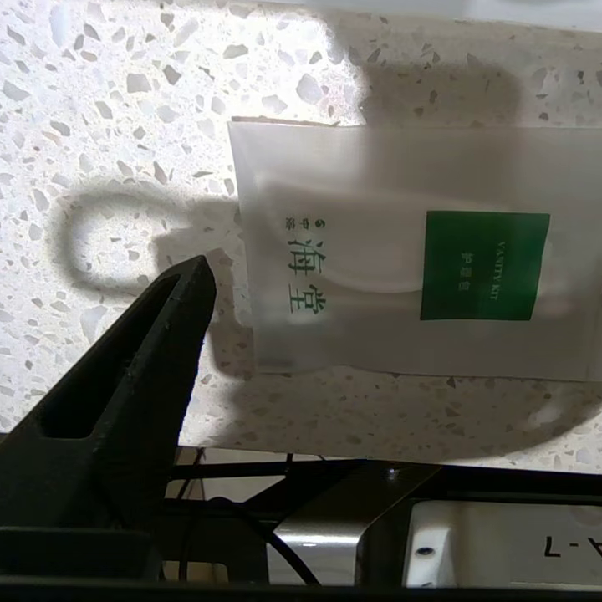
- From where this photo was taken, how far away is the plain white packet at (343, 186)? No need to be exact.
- 13 centimetres
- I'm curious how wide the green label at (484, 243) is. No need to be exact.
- 3 centimetres
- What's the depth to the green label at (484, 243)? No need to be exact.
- 13 centimetres
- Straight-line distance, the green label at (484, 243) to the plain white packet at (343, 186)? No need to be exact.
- 4 centimetres
